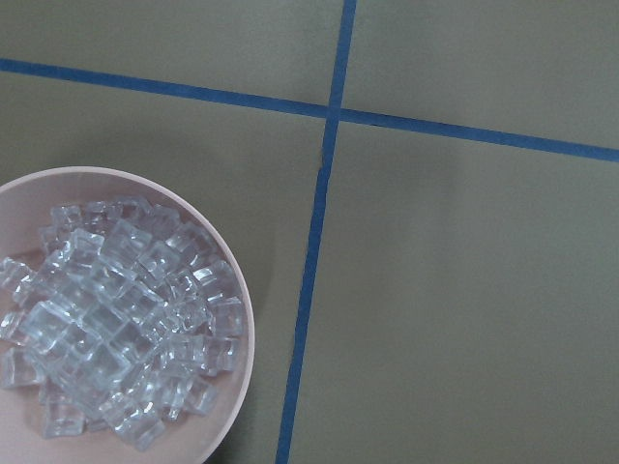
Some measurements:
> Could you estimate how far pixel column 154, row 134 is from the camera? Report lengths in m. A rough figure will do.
Looks like 0.36 m.
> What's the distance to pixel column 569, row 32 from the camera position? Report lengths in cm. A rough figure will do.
That's 36 cm.
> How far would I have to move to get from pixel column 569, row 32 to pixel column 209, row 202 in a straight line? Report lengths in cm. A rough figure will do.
Roughly 32 cm.
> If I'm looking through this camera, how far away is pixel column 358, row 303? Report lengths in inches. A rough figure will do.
Looks like 14 in.
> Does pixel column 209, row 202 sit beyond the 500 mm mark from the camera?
No.
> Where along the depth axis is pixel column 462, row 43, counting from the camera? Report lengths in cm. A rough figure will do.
It's roughly 36 cm from the lens.
